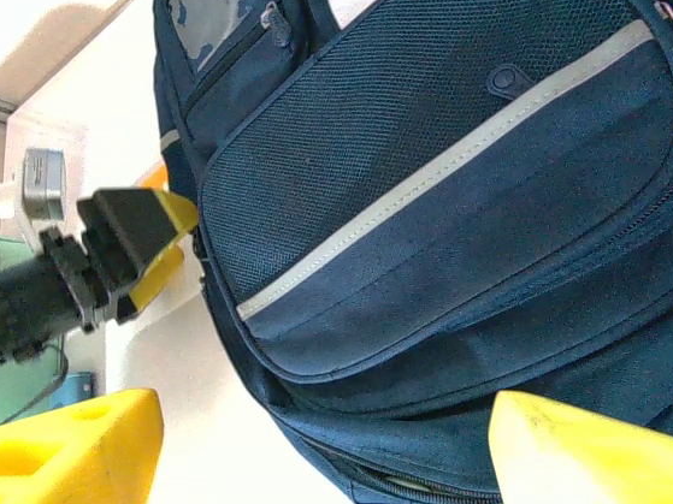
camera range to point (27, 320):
282 millimeters.
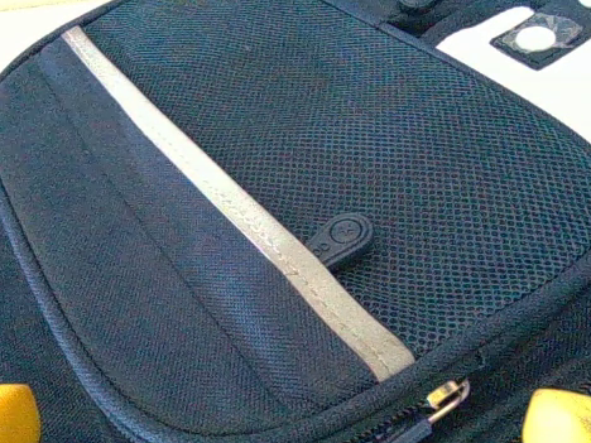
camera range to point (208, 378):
109 millimeters.
